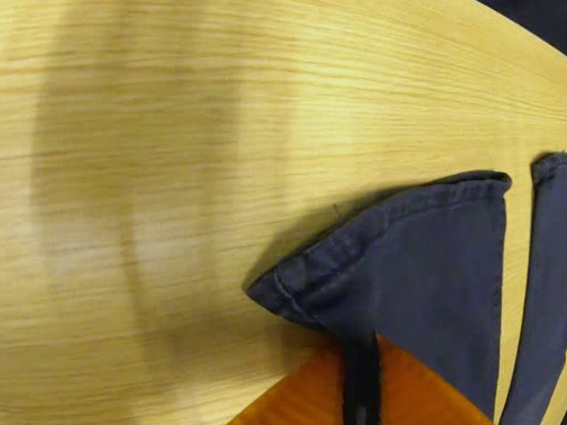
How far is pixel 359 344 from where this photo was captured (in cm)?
13.7

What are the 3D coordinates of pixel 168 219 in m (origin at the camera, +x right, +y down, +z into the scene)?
(-0.037, 0.003, 0.112)

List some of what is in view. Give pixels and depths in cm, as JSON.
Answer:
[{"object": "wooden table", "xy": [125, 160], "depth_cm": 10.3}]

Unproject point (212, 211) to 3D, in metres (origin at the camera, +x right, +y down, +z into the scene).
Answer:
(-0.024, 0.000, 0.119)

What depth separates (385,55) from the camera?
0.489 feet

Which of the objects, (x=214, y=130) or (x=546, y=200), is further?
(x=546, y=200)

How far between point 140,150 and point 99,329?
66 mm

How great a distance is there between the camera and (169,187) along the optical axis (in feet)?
0.36

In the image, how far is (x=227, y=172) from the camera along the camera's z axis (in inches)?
4.73

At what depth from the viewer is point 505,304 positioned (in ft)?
0.73

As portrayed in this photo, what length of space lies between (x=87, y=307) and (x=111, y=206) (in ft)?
0.12

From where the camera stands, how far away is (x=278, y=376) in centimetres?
13.3

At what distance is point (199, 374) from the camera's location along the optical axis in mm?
118

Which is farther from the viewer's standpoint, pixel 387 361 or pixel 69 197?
pixel 387 361

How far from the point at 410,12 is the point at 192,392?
223mm

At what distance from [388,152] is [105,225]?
0.394ft

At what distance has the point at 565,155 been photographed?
0.25 meters

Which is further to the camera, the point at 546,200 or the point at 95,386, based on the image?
the point at 546,200
